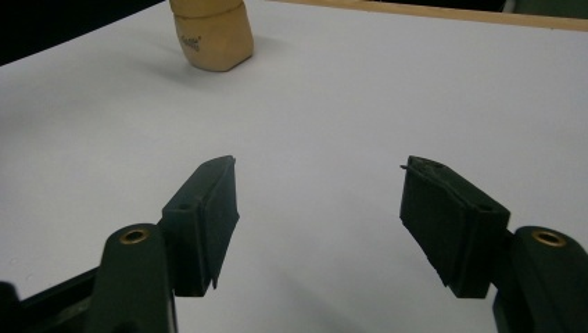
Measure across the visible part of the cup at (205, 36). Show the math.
Actual span ~ 7.8 cm
Opposite edges: (178, 36), (251, 36)
Span in pixels = 251 - 178 = 73 px
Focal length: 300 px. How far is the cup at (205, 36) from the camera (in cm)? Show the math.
Depth = focal length * actual span / span in pixels = 300 * 7.8 / 73 = 32.1 cm
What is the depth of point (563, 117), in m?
0.208
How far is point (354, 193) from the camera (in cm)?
18.6
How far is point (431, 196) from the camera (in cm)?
8.3
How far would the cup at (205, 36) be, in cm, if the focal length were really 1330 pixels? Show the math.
Depth = focal length * actual span / span in pixels = 1330 * 7.8 / 73 = 142.1 cm
